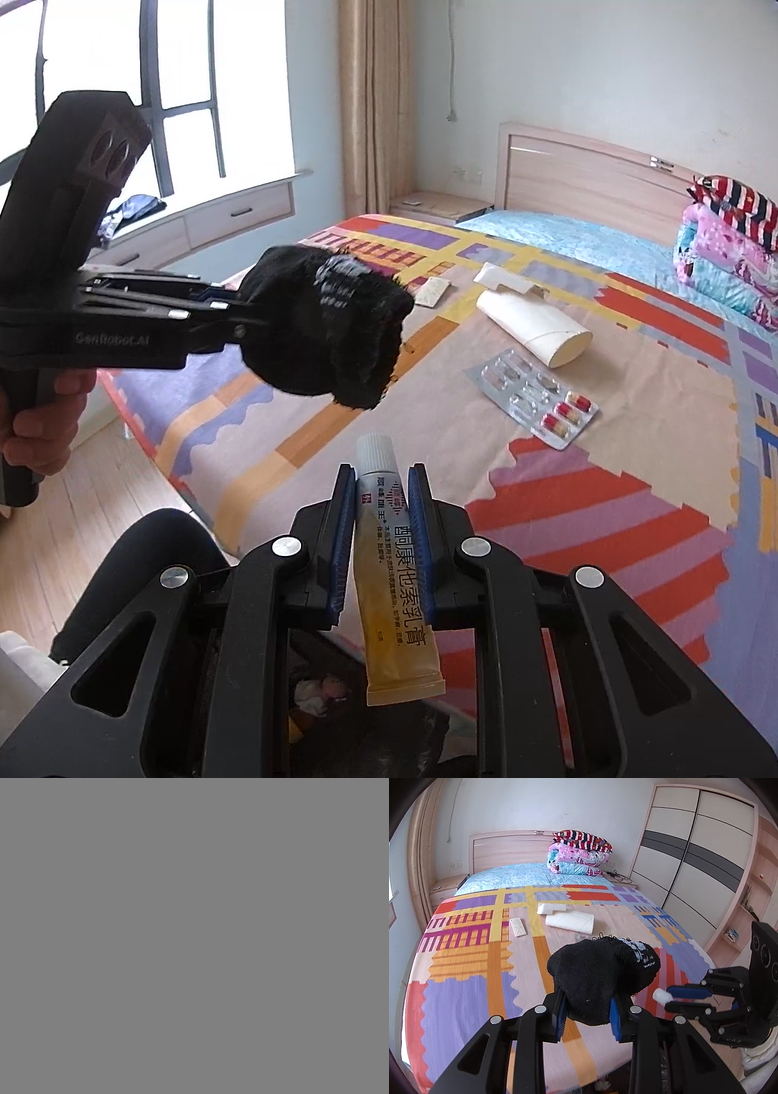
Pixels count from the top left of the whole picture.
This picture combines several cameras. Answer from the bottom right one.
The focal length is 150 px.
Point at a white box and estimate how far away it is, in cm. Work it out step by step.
Location: (551, 909)
Edges: (537, 909), (566, 909)
Apparent size = 566 - 537 = 29 px
Real size ≈ 6.0 cm
Depth = focal length × real size / apparent size = 150 × 6.0 / 29 = 31.0 cm
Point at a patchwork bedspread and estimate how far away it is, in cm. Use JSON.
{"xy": [462, 962], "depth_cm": 18.7}
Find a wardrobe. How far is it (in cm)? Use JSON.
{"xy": [693, 858], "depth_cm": 125.0}
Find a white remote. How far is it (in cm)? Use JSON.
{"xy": [518, 927], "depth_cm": 27.7}
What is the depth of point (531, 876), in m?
1.222
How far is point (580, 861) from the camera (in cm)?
142.8
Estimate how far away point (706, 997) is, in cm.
12.8
